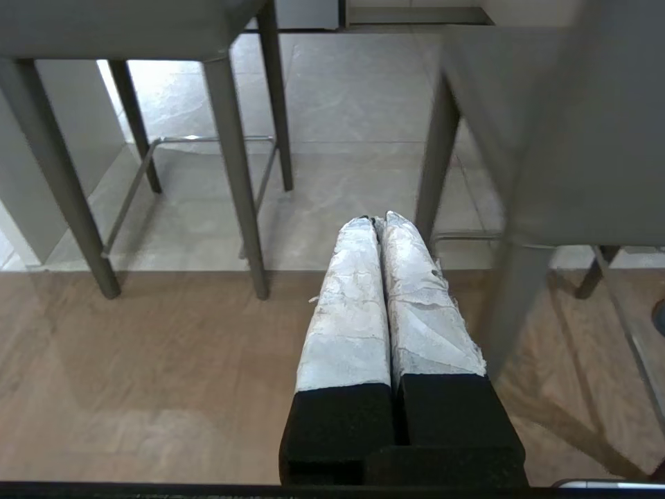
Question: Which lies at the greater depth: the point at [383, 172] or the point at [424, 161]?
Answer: point at [383, 172]

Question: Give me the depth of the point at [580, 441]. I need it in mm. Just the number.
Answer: 785

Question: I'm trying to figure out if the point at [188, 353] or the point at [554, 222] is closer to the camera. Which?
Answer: point at [554, 222]

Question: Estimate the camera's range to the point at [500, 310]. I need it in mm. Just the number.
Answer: 434

